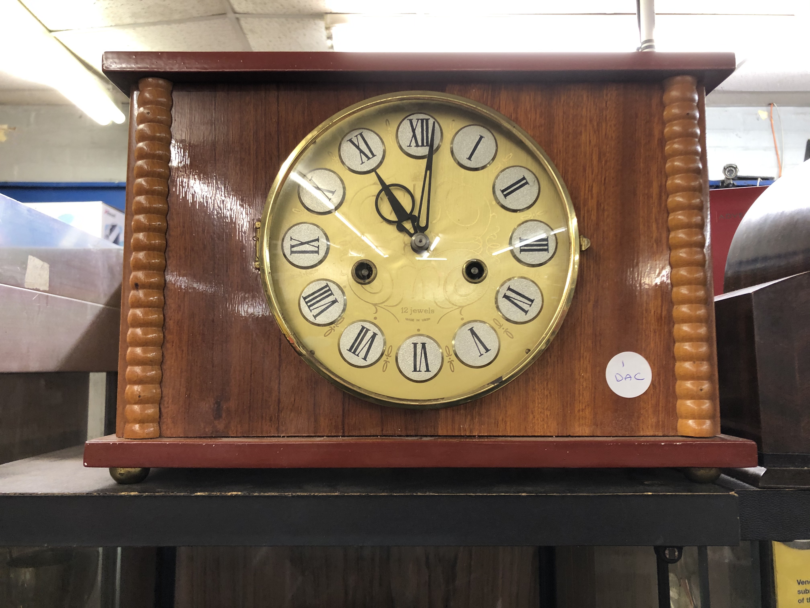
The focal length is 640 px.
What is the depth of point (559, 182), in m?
0.364
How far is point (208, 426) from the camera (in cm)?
36.0
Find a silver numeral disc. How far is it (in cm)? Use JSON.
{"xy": [519, 300], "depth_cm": 36.4}
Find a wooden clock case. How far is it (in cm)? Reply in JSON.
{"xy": [304, 417], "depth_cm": 36.3}
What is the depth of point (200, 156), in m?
0.376
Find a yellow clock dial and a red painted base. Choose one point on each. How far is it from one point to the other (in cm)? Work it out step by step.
Yellow clock dial: at (419, 250), depth ≈ 36.7 cm
Red painted base: at (419, 455), depth ≈ 34.5 cm
Difference in the image plane ≈ 11.3 cm
Depth difference = 36.7 - 34.5 = 2.2 cm
Distance = sqrt(difference in the image plane^2 + depth difference^2) = sqrt(11.3^2 + 2.2^2) = 11.5 cm
